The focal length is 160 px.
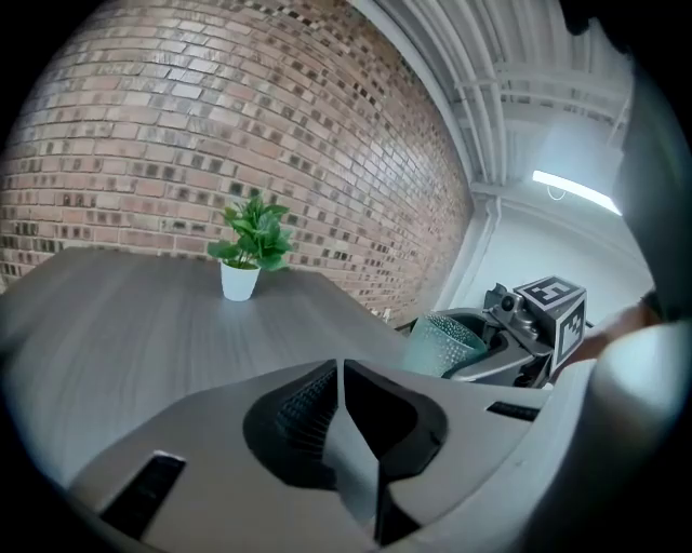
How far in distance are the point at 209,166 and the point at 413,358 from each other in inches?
29.99

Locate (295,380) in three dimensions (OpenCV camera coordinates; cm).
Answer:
(-2.5, 5.2, 7.1)

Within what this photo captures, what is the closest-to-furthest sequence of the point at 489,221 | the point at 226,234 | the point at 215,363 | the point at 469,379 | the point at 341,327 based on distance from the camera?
the point at 469,379, the point at 215,363, the point at 341,327, the point at 226,234, the point at 489,221

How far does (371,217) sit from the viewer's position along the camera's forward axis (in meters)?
0.994

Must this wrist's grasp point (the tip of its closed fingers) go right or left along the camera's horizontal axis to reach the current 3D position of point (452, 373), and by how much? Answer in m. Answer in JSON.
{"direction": "right", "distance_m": 0.075}

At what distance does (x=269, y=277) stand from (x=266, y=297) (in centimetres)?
17.4

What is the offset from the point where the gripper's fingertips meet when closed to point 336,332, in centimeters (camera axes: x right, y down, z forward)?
(-3.2, 10.4, 32.5)

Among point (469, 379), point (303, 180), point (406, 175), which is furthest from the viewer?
point (406, 175)

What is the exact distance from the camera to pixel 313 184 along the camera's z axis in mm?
685

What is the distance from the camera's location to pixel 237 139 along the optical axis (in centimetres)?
42.3

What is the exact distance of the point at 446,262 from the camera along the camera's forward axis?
2.406 metres

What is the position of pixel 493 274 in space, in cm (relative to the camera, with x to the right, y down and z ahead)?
(252.7, -0.8, 222.6)

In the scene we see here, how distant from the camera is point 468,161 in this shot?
63.70 inches

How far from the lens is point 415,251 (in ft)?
5.091

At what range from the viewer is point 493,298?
208.1 centimetres

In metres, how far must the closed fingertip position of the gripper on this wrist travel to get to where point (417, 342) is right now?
0.066

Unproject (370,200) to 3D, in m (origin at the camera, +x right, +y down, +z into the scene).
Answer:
(0.150, -0.455, 0.929)

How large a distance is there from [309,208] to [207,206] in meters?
0.432

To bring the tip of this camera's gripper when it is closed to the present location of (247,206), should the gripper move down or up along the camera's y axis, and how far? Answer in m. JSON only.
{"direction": "up", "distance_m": 0.219}

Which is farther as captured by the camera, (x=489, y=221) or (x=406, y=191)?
(x=489, y=221)

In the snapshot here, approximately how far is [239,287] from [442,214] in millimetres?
2025

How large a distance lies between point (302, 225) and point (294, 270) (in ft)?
0.748

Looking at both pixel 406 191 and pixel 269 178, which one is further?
pixel 406 191

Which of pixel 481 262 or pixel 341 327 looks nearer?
pixel 341 327

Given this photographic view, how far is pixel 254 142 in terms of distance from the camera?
463 millimetres

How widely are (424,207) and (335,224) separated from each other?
980mm

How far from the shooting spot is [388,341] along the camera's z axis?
0.471 meters
